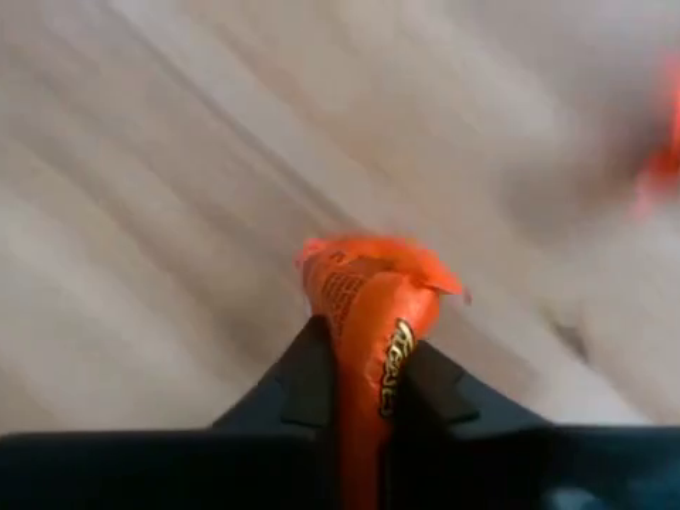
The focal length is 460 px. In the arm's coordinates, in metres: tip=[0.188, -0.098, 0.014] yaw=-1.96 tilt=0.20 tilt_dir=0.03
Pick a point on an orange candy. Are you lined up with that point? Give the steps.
Orange candy: pixel (369, 323)
Spot straight below the gripper: (355, 334)
Offset right in the image ≈ 0.002 m
Offset up in the image ≈ 0.011 m
Image right, in the arm's axes = (cos(yaw), sin(yaw)) = (cos(-1.96), sin(-1.96)) = (-0.379, -0.925)
Image up, in the arm's axes = (-sin(yaw), cos(yaw)) = (0.925, -0.379)
Move = offset right * image right + offset up * image up = 0.002 * (-0.379, -0.925) + 0.011 * (0.925, -0.379) = (0.009, -0.006) m
Target = tip + move = (0.188, -0.098) + (0.009, -0.006) = (0.197, -0.104) m
Length of the move = sqrt(0.009^2 + (-0.006)^2) = 0.011 m
Lined up (within 0.02 m)? 0.011 < 0.02, so yes
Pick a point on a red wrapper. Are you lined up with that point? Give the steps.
Red wrapper: pixel (679, 108)
Spot straight below the gripper: (355, 334)
Offset right in the image ≈ 0.088 m
Offset up in the image ≈ 0.057 m
Image right, in the arm's axes = (cos(yaw), sin(yaw)) = (cos(-1.96), sin(-1.96)) = (-0.379, -0.925)
Image up, in the arm's axes = (-sin(yaw), cos(yaw)) = (0.925, -0.379)
Move = offset right * image right + offset up * image up = 0.088 * (-0.379, -0.925) + 0.057 * (0.925, -0.379) = (0.019, -0.103) m
Target = tip + move = (0.188, -0.098) + (0.019, -0.103) = (0.207, -0.201) m
Length of the move = sqrt(0.019^2 + (-0.103)^2) = 0.105 m
Lined up (within 0.02 m)? 0.105 >= 0.02, so no
